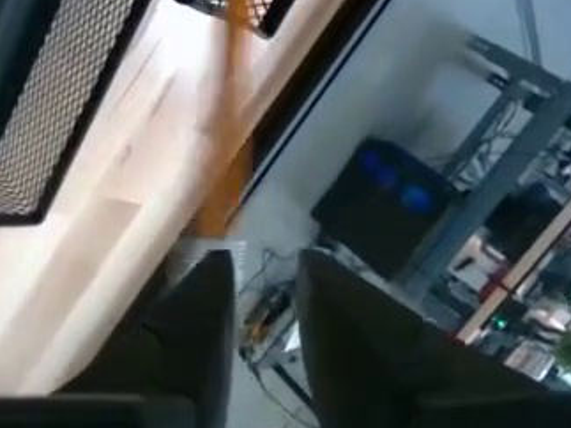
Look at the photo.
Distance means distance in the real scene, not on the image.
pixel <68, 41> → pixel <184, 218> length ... 0.6 feet.
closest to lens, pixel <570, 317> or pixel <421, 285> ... Pixel <421, 285>.
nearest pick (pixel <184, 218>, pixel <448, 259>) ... Pixel <184, 218>.
